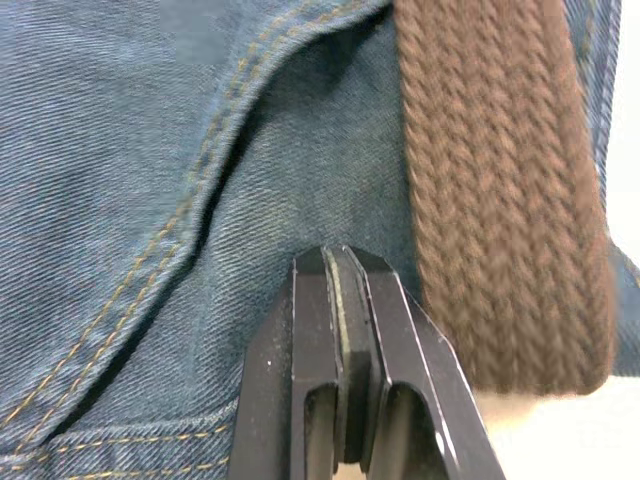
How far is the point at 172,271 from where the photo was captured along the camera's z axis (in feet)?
0.285

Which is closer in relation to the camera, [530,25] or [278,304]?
[278,304]

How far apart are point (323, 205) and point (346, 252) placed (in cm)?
1.6

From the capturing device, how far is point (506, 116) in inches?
3.68

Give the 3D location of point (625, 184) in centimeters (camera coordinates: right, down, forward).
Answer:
(7.9, -1.4, 10.0)

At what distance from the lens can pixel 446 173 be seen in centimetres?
9.3

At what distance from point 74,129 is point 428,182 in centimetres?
8.8

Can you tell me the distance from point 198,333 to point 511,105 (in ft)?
0.293

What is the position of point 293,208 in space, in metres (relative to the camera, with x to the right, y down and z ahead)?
(-0.005, -0.007, 0.090)

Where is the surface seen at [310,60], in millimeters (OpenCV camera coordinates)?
(-1, -42, 93)

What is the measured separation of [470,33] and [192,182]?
0.078 metres

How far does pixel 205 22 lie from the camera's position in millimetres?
111

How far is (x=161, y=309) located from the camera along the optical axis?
0.288 feet

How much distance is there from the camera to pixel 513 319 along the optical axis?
0.085 m

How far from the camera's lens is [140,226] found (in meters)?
0.093

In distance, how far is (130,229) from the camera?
9.3cm

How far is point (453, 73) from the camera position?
0.320ft

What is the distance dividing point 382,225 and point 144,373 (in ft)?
0.207

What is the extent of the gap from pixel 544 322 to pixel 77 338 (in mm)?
101

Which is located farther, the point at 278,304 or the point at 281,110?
the point at 281,110

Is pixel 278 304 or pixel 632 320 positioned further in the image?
pixel 632 320
